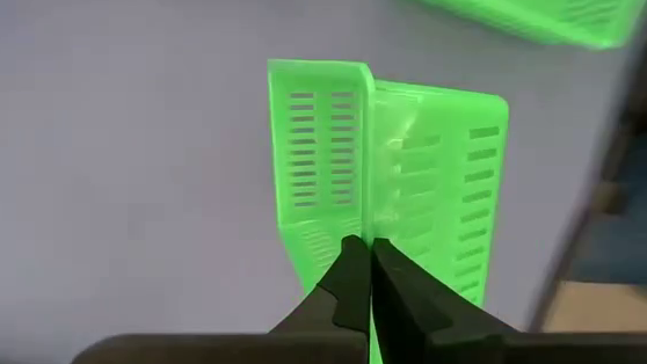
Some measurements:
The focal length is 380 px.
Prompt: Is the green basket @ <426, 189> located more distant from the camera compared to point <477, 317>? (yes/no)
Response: Yes

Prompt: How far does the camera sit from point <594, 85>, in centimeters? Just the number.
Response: 29.2

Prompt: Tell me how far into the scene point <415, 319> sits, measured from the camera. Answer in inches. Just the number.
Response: 2.4

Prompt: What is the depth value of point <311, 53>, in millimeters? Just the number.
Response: 280

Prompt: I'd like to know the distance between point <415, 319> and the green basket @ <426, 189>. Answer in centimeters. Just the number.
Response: 6.6

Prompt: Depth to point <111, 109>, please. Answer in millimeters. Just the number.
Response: 277

